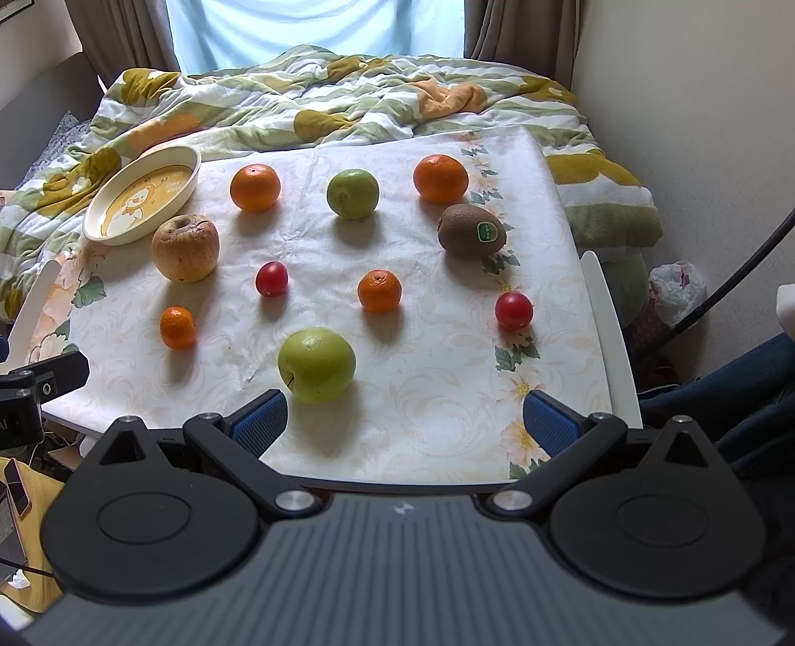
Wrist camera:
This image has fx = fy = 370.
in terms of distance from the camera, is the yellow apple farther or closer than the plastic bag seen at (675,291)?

Closer

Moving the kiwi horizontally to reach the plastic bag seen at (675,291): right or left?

Right

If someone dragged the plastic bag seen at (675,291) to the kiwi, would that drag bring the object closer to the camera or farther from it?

Closer

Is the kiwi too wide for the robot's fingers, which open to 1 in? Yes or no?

Yes

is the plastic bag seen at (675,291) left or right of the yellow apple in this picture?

Right

